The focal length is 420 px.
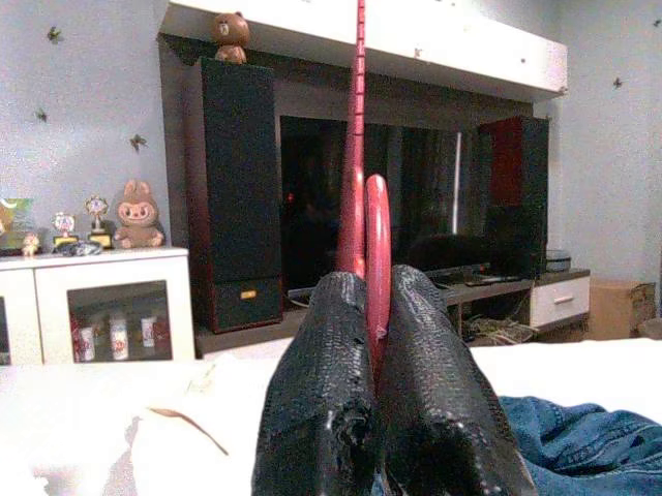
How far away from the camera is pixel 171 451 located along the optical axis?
404mm

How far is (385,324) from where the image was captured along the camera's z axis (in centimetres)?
8.1

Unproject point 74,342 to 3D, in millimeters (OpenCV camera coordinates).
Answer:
(-694, 270, 1098)

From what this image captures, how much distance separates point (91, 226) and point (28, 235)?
0.18 metres

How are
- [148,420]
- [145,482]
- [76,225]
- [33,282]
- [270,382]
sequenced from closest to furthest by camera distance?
[270,382]
[145,482]
[148,420]
[33,282]
[76,225]

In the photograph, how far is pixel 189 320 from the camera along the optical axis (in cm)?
120.3

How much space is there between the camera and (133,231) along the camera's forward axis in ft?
4.50

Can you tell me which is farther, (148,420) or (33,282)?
(33,282)

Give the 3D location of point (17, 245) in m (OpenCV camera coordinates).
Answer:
(-0.939, 0.010, 1.214)

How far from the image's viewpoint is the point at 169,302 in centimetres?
117.7

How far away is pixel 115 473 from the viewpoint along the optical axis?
14.68 inches

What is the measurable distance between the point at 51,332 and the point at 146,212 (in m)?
0.48

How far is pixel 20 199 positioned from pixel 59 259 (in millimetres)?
353

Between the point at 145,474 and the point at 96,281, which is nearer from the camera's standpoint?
the point at 145,474

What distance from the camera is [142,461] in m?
0.39

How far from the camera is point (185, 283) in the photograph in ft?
3.93

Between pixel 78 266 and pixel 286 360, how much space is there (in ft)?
3.93

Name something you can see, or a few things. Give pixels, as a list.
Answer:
- red hanger [364,222]
